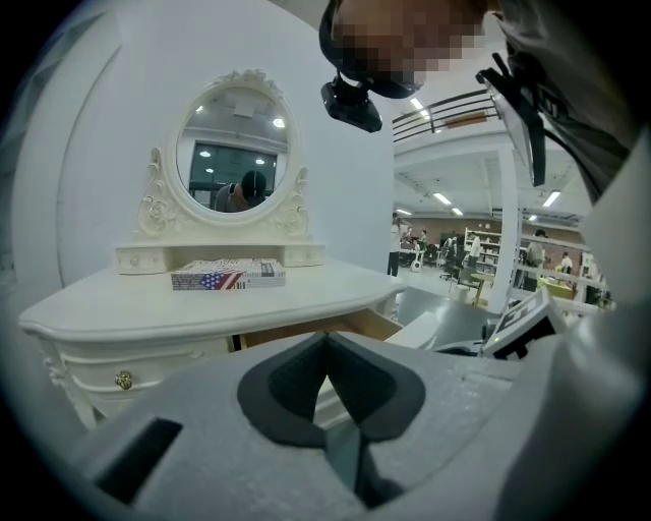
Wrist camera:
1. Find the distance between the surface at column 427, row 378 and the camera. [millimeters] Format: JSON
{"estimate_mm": 48}
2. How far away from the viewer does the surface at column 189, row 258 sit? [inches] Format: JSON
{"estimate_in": 14.5}
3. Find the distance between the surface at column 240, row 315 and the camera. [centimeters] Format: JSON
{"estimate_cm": 20.8}
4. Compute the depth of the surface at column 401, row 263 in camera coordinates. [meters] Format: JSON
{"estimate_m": 5.566}
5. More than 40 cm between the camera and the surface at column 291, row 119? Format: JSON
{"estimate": true}
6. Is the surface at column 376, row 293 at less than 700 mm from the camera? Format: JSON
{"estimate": true}
